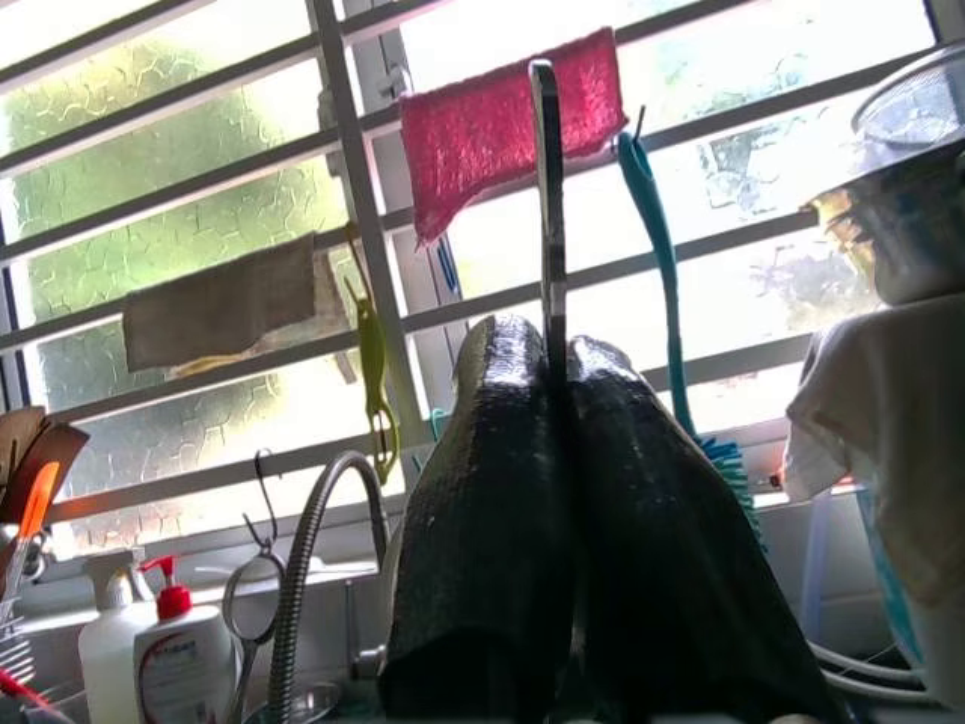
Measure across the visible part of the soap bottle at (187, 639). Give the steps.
Actual size: about 8.7 cm
Opposite edges: (134, 639), (232, 639)
Apparent size = 232 - 134 = 98 px
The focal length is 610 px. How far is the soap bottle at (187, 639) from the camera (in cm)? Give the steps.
Depth = focal length * actual size / apparent size = 610 * 8.7 / 98 = 54.2 cm
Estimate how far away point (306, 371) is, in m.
0.72
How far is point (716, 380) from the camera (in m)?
0.60
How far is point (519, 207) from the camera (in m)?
0.66
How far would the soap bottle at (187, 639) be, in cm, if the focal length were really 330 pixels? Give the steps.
Depth = focal length * actual size / apparent size = 330 * 8.7 / 98 = 29.3 cm
